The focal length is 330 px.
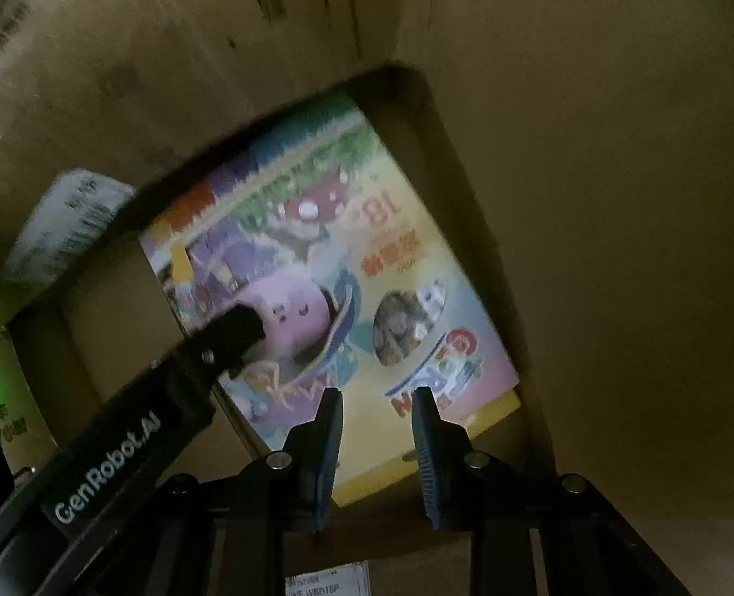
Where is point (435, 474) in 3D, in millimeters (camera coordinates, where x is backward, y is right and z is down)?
(-77, 18, 46)

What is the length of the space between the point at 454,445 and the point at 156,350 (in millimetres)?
210

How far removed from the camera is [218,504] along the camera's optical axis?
0.064m

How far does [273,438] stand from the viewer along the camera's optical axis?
191mm

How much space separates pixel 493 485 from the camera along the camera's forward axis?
0.068 metres

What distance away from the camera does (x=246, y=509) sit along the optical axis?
0.060 m

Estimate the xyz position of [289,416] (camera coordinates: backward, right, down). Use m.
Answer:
(-0.191, -0.048, 0.073)

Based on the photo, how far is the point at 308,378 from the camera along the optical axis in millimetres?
191

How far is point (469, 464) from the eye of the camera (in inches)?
2.96

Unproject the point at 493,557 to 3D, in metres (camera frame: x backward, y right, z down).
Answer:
(-0.045, 0.024, 0.049)

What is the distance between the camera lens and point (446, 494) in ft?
0.229

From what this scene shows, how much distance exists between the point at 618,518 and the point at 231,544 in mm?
86

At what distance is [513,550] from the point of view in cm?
4.5

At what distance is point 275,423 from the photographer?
191 millimetres
